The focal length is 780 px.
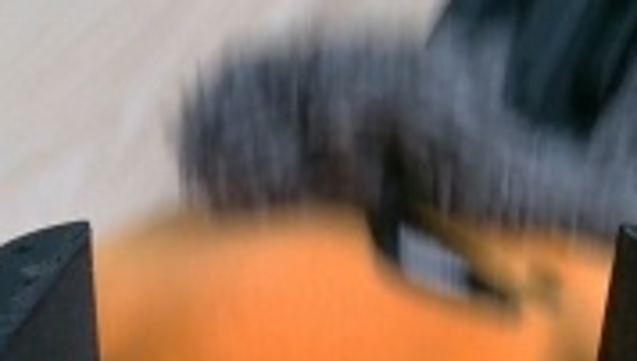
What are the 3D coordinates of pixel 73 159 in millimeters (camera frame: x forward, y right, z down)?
(273, -87, -7)

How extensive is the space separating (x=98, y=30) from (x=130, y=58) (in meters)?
0.026

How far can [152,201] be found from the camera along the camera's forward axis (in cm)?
26.0

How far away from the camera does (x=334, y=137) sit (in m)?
0.117

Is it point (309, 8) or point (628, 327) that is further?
point (309, 8)

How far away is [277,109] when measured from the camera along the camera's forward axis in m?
0.119

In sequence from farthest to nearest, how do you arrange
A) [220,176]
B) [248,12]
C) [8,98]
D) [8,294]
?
[248,12]
[8,98]
[220,176]
[8,294]

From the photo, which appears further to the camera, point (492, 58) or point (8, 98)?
point (8, 98)

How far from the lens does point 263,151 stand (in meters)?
0.118

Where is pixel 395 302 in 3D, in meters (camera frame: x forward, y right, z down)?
(0.114, 0.011, 0.018)

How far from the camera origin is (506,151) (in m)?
0.119

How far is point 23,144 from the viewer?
0.276m

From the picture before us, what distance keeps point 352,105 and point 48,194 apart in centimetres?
17.3

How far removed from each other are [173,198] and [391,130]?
6.22 inches

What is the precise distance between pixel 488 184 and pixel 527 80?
21mm

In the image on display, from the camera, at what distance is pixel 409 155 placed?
117 millimetres

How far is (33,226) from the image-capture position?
247 mm

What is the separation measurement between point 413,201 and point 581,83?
3.7 centimetres

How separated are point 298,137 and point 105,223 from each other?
0.492ft

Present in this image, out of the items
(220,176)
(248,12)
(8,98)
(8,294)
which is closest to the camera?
(8,294)

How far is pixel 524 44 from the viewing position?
131 mm

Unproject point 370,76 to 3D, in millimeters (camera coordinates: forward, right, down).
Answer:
(117, 8, -15)
